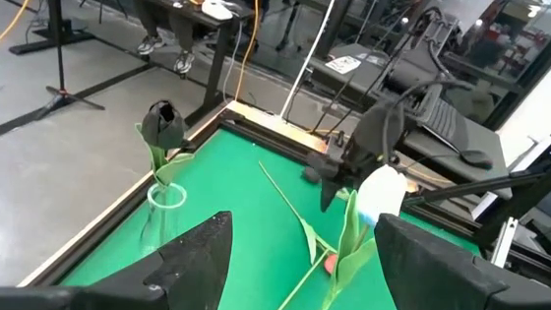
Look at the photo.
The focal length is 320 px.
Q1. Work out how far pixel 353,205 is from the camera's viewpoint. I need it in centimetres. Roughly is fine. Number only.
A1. 27

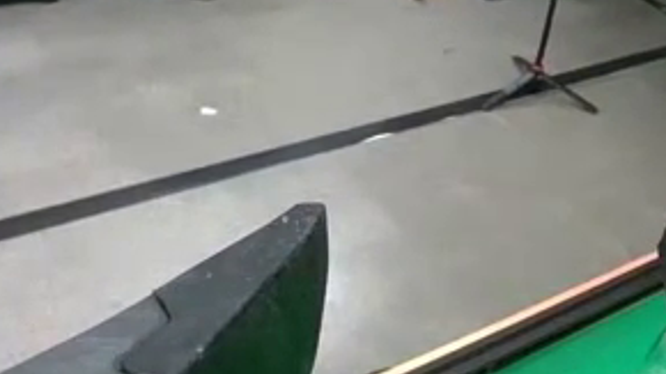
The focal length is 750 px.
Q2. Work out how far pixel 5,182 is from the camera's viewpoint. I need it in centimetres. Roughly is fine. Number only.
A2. 202

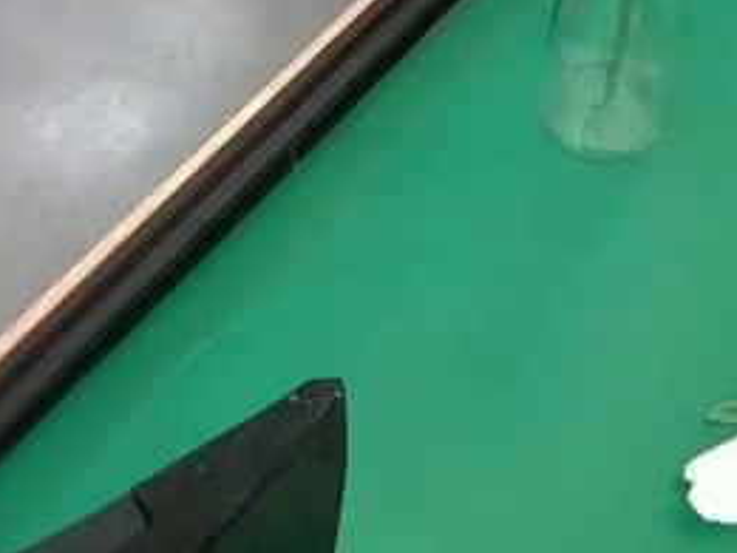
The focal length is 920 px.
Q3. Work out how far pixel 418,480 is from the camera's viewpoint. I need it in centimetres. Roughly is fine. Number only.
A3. 34

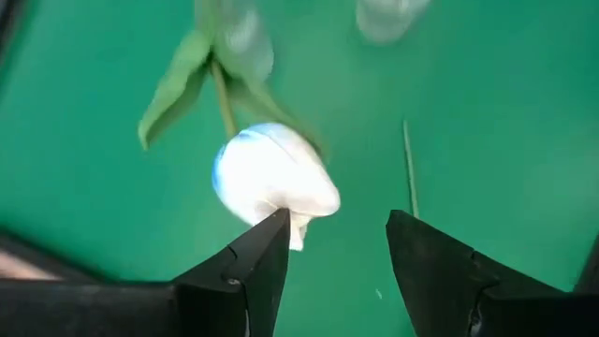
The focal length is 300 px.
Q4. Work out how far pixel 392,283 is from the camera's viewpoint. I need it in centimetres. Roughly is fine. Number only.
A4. 35

